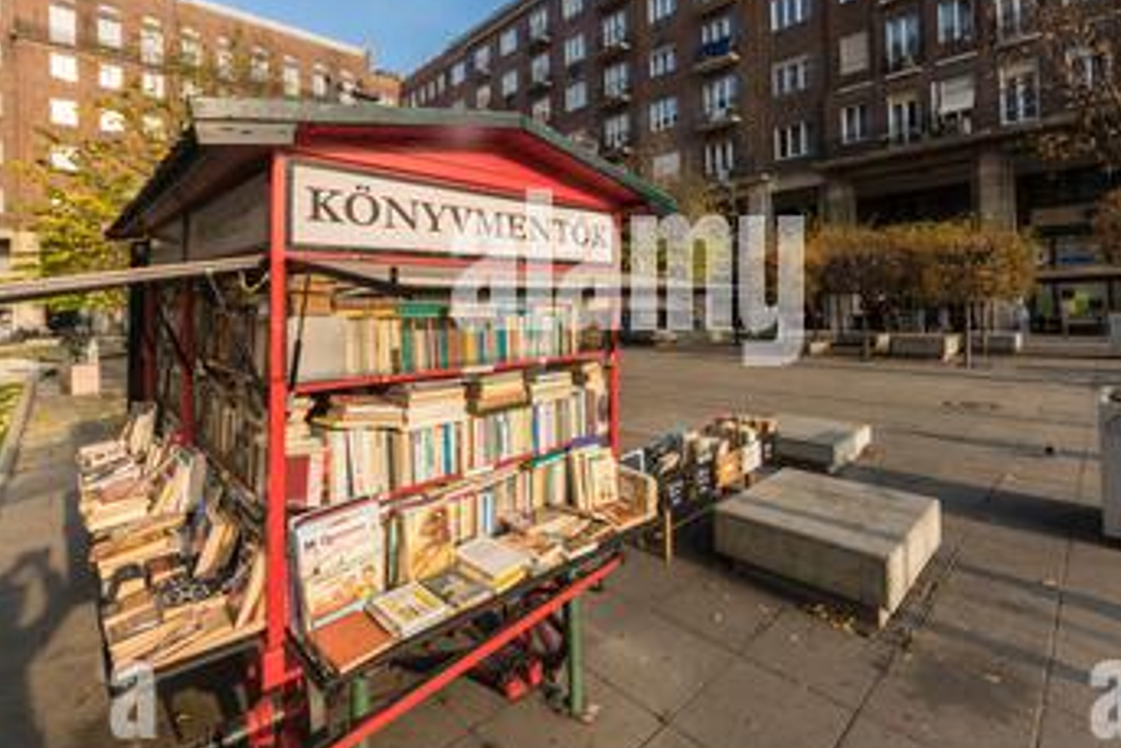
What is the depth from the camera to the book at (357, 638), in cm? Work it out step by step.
Opposite edges: (317, 659), (379, 622)
Real span across the view: about 32.2 cm
Span in pixels = sqrt((379 - 317)^2 + (659 - 622)^2) = 72 px
Focal length: about 570 px
Distance = focal length * real span / span in pixels = 570 * 32.2 / 72 = 254.9 cm
